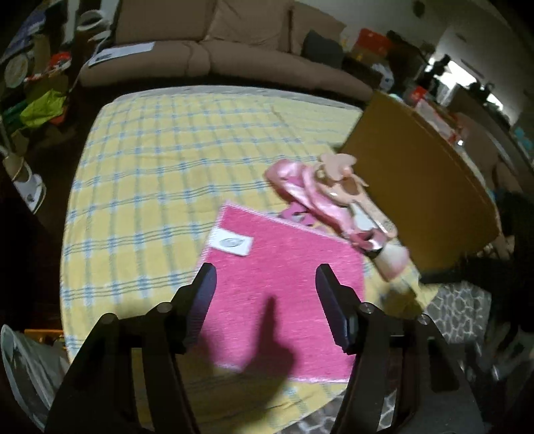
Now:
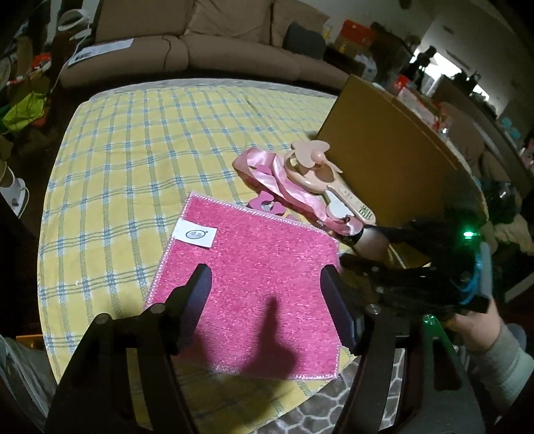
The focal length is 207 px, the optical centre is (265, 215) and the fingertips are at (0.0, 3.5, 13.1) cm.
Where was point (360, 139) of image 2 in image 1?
[384, 153]
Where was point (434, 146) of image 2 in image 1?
[451, 159]
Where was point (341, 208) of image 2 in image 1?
[366, 221]
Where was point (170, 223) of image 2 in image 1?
[204, 230]
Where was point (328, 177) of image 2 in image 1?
[353, 189]
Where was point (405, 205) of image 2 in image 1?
[424, 218]
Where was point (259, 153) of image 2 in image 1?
[289, 164]
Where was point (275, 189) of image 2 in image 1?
[305, 200]
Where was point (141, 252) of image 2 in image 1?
[174, 258]
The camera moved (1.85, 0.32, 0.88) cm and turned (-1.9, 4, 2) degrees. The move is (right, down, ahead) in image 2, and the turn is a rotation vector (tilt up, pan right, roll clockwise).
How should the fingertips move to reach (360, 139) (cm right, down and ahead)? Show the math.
In image 1: (384, 153)
Lens distortion: too large to triangulate
Estimated depth ~ 27.0 cm
Right of the camera ~ 14.2 cm
Down from the camera ~ -11.5 cm
Offset = (right, down, depth) - fingertips = (14.2, -11.5, 27.0) - (0.0, 3.5, 13.1) = (14.2, -15.0, 13.9) cm
Between the fingers? no
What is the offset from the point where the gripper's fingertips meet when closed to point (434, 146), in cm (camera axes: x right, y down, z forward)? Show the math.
In image 1: (451, 159)
Lens distortion: too large to triangulate
Estimated depth ~ 17.4 cm
Right of the camera ~ 20.2 cm
Down from the camera ~ -8.3 cm
Offset = (right, down, depth) - fingertips = (20.2, -8.3, 17.4) - (0.0, 3.5, 13.1) = (20.2, -11.8, 4.3) cm
Between the fingers? no
